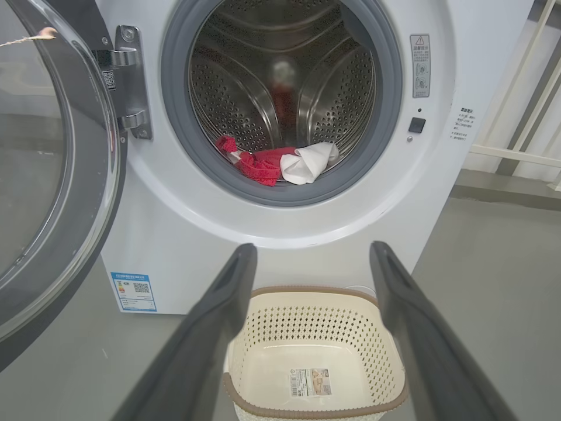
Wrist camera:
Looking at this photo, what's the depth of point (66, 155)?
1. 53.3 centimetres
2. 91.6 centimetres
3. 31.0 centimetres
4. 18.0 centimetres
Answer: 3.
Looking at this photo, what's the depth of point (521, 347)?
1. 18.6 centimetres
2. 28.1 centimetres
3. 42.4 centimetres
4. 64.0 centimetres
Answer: 4.
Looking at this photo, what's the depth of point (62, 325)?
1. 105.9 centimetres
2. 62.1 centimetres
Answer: 2.
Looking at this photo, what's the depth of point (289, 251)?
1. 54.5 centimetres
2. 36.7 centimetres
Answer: 1.
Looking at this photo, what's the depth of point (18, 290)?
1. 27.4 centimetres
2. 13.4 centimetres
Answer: 1.
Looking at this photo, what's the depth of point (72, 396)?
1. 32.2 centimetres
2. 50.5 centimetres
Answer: 2.
